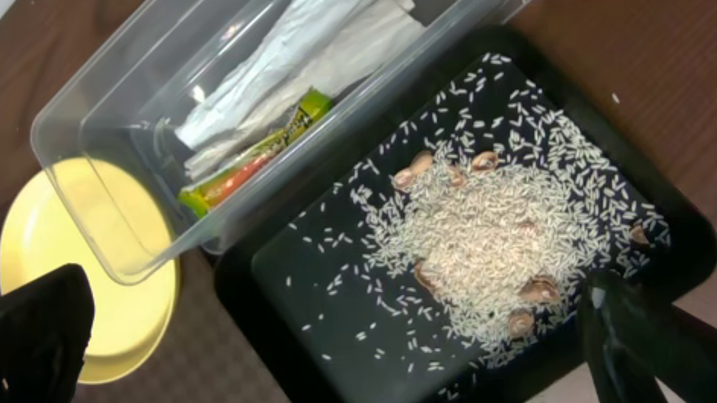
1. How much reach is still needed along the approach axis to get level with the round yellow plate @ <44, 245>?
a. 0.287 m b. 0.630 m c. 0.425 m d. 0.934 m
a. 0.287 m
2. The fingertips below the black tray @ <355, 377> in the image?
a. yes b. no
b. no
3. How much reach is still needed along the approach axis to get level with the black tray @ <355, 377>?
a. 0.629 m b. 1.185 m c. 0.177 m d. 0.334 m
c. 0.177 m
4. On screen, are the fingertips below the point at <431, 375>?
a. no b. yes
a. no
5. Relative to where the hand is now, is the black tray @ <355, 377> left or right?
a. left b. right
b. right
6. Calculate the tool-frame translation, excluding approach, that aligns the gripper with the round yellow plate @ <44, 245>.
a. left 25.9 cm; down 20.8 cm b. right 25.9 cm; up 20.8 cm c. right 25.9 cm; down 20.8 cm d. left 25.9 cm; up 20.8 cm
a. left 25.9 cm; down 20.8 cm
